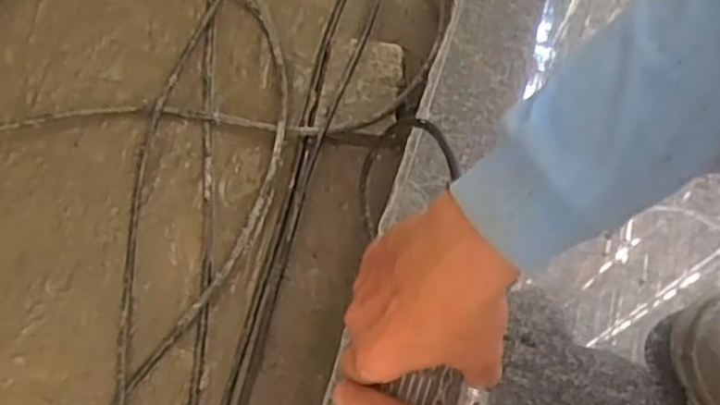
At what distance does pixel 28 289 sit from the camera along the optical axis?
76.5 centimetres

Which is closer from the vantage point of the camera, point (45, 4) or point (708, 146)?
point (708, 146)

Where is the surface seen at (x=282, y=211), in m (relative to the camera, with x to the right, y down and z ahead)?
(-0.090, 0.010, 0.798)

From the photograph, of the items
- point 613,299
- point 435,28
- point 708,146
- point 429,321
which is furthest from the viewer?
point 435,28

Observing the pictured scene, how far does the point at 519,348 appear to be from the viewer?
0.549 m

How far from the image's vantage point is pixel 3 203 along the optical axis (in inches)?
31.75

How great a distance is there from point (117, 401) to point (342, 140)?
1.262 ft

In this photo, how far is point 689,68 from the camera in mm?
271

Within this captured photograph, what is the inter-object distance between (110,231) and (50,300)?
0.323 ft

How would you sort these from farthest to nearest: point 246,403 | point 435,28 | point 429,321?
point 435,28, point 246,403, point 429,321

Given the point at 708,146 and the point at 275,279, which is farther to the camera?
the point at 275,279

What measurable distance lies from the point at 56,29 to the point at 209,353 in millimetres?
495

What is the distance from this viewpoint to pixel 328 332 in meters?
0.748

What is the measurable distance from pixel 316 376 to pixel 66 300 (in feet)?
0.958

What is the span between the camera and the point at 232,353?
0.729m

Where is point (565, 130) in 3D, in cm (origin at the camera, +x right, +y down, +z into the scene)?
(9.1, -3.2, 30.1)

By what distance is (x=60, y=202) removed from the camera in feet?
2.646

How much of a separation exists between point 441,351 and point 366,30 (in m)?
0.608

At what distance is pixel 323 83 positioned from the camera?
2.798 feet

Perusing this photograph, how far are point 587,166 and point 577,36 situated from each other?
1.336ft

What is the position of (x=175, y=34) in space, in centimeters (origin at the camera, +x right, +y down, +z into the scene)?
(-24.5, -22.3, 90.4)

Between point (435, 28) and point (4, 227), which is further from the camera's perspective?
point (435, 28)

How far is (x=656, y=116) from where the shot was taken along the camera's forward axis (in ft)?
0.929
